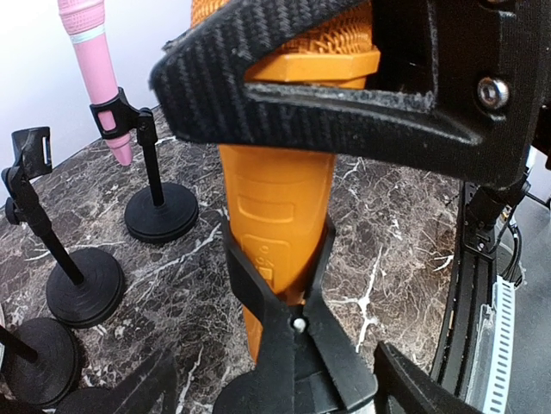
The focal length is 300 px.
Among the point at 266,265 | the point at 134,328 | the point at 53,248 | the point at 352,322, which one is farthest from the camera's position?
the point at 352,322

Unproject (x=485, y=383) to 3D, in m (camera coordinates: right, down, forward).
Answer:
(0.265, 0.213, 0.248)

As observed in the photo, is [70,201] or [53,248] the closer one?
[53,248]

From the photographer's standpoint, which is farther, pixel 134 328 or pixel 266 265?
pixel 134 328

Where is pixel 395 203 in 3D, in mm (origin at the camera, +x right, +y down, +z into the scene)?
(216, -7, 470)

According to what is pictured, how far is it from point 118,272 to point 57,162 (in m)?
0.363

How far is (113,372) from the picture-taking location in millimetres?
251

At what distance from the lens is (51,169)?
0.747 feet

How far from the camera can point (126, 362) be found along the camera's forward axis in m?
0.262

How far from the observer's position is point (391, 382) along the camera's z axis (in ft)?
0.228

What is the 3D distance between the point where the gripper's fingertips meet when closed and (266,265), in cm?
3.6

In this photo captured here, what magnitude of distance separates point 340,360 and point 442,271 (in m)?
0.383

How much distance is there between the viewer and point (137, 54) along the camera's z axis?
57.1cm

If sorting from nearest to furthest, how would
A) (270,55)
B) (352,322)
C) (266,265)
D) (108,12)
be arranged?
(270,55) → (266,265) → (352,322) → (108,12)

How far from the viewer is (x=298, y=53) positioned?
46 mm

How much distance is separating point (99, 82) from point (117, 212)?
22.4 cm

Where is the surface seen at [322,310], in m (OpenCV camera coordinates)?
(0.017, 0.032, 0.087)

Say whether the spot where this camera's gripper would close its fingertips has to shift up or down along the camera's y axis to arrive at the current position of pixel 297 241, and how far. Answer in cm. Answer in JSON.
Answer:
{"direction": "up", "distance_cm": 4.4}

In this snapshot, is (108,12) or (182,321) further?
(108,12)

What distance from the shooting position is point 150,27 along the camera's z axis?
1.840 ft

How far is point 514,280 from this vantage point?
35.8 cm

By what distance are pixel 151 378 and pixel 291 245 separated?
58mm

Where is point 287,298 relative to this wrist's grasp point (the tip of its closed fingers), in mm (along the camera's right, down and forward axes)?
(5, -21, 13)

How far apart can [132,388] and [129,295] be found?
293 mm

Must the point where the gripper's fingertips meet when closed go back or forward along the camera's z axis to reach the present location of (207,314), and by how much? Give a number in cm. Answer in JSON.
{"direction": "forward", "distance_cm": 22.2}

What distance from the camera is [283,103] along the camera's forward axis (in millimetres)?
47

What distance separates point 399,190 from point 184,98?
0.518 m
